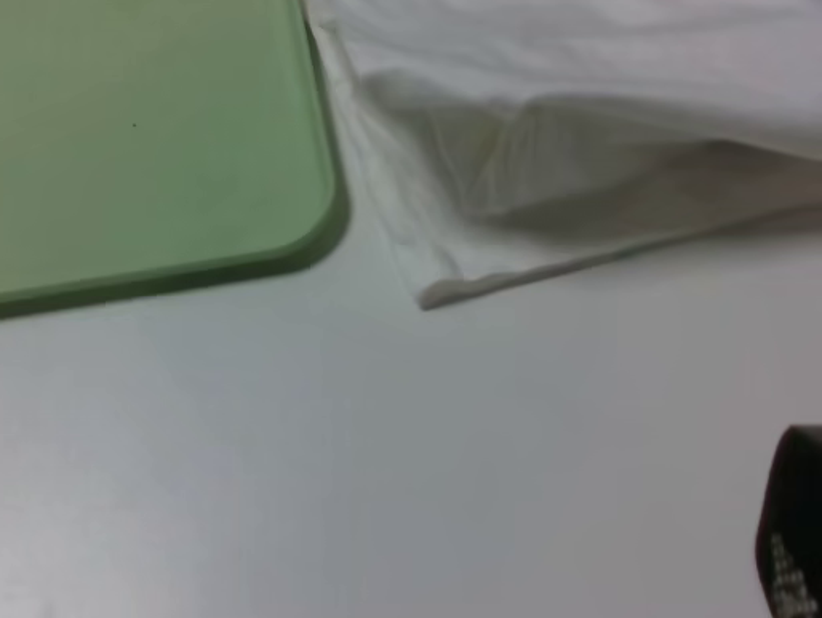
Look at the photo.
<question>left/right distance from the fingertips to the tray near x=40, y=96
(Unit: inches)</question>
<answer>Looks like 5.1 in to the left.</answer>
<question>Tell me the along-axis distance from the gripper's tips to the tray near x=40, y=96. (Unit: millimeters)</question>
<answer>Approx. 348 mm.</answer>
